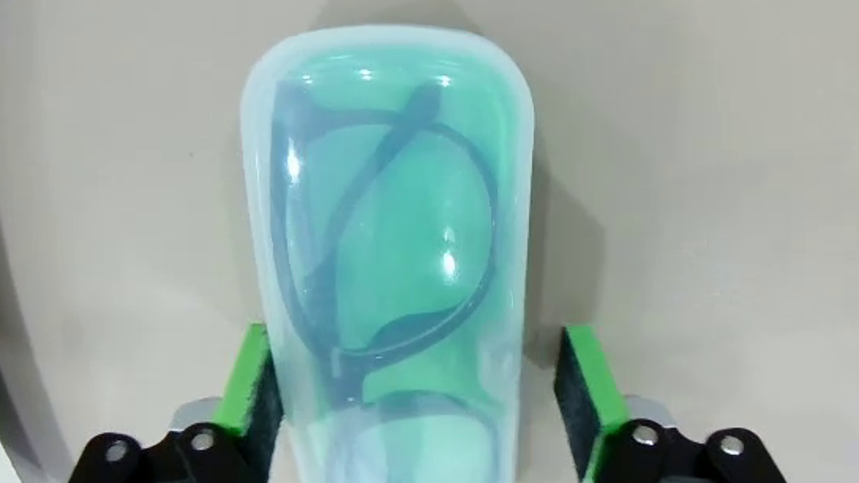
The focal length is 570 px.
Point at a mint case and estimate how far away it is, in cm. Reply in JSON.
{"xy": [389, 267], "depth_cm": 12.1}
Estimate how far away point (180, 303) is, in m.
0.16
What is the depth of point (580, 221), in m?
0.14
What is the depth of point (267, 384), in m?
0.12
